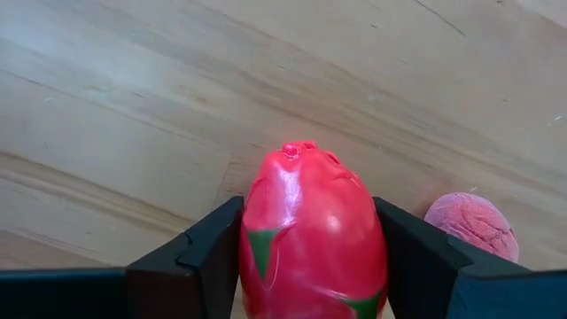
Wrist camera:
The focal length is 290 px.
> Quick one: depth of the small pinkish rough ball at [472, 224]? Round it.
4 inches
> Please tell me the depth of the spot at pixel [504, 42] as seen from the camera. Round it.
4 inches
> For this image, determine the depth of the spot at pixel [306, 175]. Round it.
3 inches
> is the spot at pixel [275, 290] further away than 5 inches from cam
no
> From the camera's point of view, which is nearer: the spot at pixel [508, 139] or the spot at pixel [394, 266]?
the spot at pixel [394, 266]
